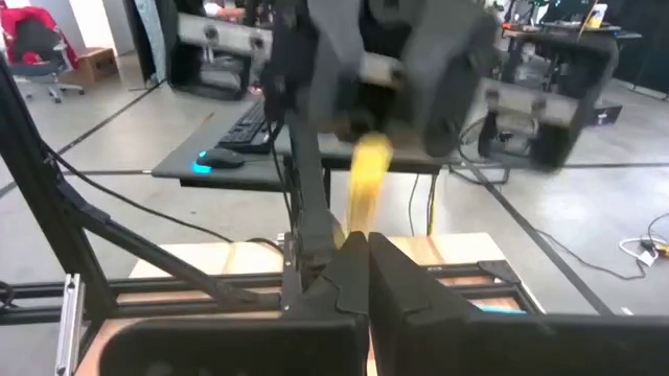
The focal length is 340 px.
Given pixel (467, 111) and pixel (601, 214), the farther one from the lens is pixel (601, 214).
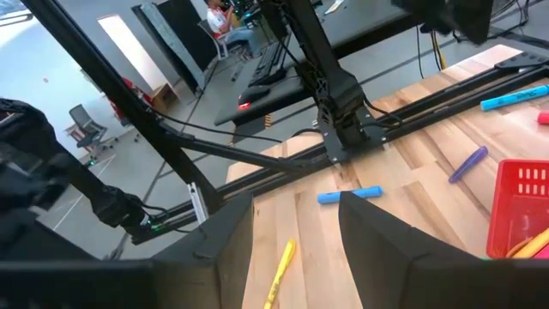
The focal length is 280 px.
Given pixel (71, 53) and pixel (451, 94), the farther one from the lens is pixel (451, 94).
